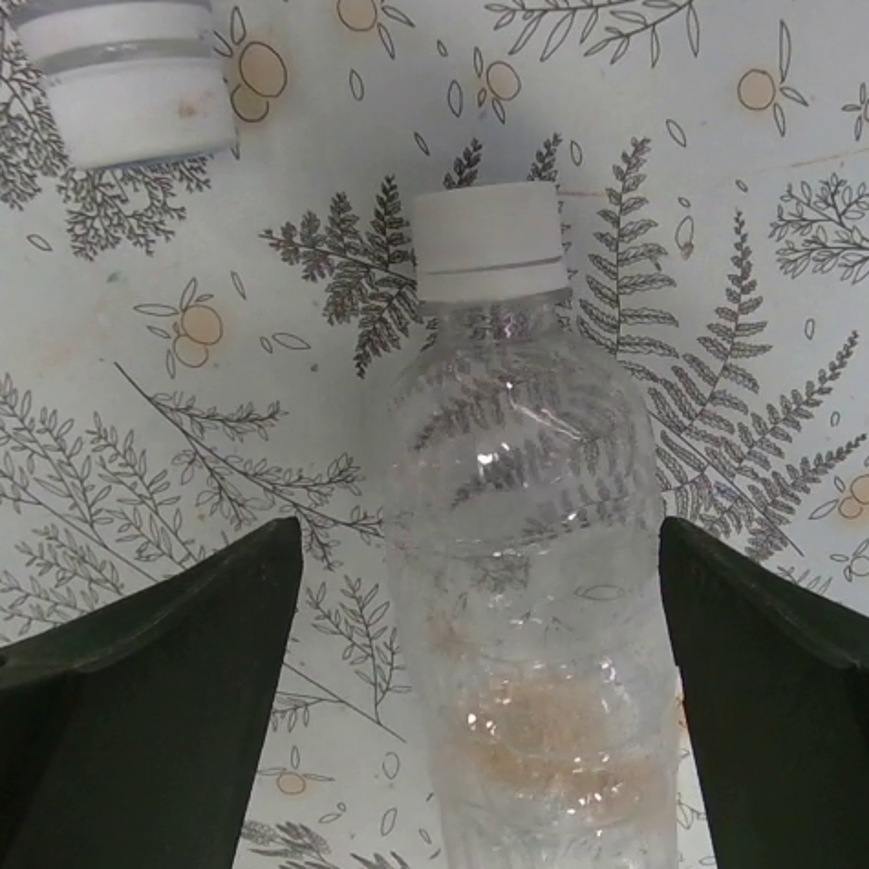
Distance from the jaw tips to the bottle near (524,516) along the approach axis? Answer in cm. 2.2 cm.
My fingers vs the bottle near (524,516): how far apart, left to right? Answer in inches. Right: 0.4 in.
